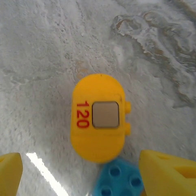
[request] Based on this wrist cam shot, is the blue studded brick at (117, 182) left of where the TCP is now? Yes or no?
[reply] no
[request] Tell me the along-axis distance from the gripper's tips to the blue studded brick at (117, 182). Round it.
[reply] ~1 cm
